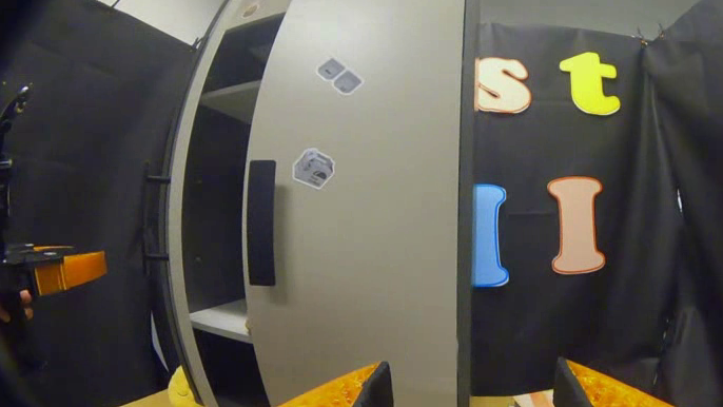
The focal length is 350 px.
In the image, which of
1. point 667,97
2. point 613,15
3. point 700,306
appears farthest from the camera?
point 613,15

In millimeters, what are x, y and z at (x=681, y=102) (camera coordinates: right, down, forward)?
(869, -369, 598)

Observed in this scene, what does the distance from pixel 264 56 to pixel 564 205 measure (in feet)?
3.028

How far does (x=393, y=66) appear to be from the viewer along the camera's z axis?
0.387 meters

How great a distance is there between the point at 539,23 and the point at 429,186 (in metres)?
1.060

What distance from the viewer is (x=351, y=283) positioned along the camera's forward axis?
1.220 feet

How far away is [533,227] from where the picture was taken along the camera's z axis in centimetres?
86.3

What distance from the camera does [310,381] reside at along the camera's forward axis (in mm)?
361

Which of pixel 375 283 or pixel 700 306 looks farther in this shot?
pixel 700 306

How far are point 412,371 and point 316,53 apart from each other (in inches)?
17.97

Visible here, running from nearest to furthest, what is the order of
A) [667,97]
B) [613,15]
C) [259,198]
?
[259,198] → [667,97] → [613,15]

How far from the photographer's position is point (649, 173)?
2.446 ft

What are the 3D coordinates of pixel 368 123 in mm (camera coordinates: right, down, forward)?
(4, -104, 383)

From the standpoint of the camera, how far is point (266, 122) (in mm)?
382

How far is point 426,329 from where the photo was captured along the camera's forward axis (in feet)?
1.199

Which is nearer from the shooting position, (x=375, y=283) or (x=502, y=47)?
(x=375, y=283)

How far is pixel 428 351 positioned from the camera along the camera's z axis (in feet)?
1.190

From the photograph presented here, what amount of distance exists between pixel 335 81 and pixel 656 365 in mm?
1212

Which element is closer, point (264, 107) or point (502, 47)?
point (264, 107)

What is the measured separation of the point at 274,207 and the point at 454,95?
258 mm

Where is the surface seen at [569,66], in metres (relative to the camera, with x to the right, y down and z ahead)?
(0.646, -0.545, 0.885)

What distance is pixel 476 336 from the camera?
87.5 cm

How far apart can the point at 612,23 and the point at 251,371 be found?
1709 mm
